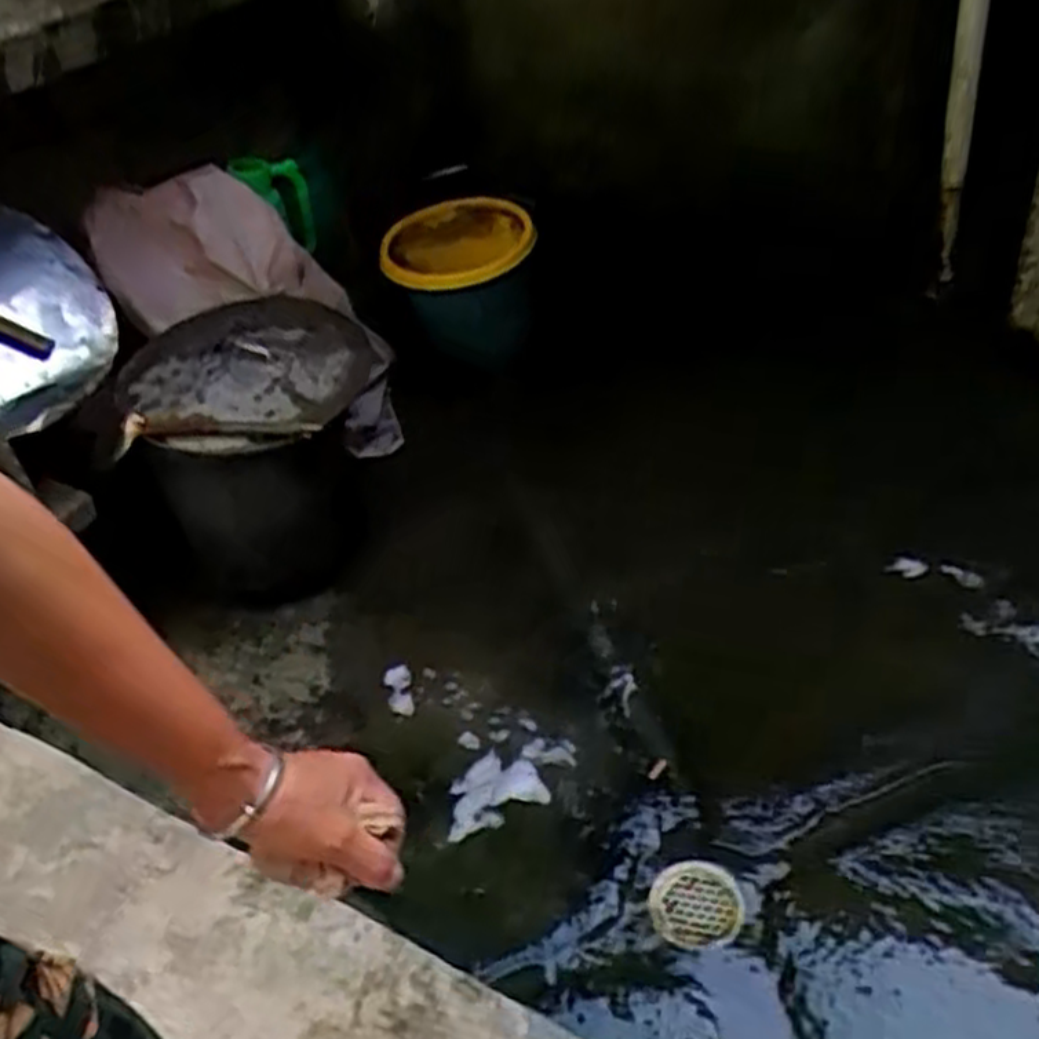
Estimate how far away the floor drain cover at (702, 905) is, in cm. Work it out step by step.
Edges: (647, 903), (746, 904)
Real span ≈ 12.3 cm
Span in the image = √((746 - 647)² + (904 - 903)²) = 99 px
Focal length ≈ 1050 px
Depth = focal length · real span / span in the image = 1050 · 12.3 / 99 = 130.5 cm
